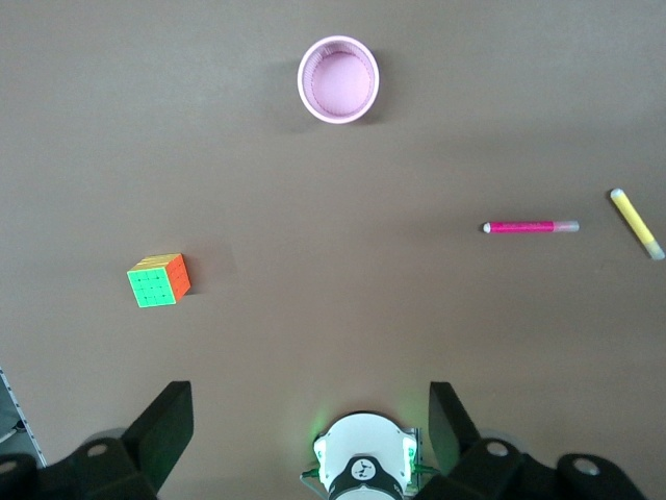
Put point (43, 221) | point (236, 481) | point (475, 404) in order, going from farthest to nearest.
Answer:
point (236, 481) → point (475, 404) → point (43, 221)

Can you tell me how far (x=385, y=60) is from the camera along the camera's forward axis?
0.522m

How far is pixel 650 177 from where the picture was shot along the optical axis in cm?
55.6

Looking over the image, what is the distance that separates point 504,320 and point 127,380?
2.192 ft

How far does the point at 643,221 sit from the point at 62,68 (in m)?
0.842

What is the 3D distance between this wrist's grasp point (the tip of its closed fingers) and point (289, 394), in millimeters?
594

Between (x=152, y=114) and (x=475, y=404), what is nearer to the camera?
(x=152, y=114)

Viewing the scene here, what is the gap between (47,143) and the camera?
0.581 metres

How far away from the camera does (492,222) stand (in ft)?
1.940

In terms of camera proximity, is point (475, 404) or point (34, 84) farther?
point (475, 404)

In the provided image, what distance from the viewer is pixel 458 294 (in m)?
0.635

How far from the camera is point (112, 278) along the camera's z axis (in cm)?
65.6

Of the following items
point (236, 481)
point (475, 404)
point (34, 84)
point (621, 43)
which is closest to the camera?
point (621, 43)

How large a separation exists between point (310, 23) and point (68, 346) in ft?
2.183

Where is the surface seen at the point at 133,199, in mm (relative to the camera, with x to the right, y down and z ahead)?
(-305, -83, 606)

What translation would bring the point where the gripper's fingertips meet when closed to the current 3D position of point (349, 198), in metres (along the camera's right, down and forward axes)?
(0.030, -0.144, 0.425)

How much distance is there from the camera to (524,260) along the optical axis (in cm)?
61.0

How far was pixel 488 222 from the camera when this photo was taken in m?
0.592

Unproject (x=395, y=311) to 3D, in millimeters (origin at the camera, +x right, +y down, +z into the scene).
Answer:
(97, 93, 652)

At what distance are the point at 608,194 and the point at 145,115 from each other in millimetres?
663

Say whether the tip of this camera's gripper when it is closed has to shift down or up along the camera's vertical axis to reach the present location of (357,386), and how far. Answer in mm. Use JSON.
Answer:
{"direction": "down", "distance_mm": 171}

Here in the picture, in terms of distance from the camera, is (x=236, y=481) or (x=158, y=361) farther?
(x=236, y=481)

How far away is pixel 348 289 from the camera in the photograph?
2.105ft

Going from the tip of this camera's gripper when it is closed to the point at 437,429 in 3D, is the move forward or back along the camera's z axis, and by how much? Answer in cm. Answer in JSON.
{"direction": "back", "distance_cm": 2.4}

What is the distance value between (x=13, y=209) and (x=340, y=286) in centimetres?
52.3

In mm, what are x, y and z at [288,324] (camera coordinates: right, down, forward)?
(-78, 116, 671)

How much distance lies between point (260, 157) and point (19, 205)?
38.9 cm
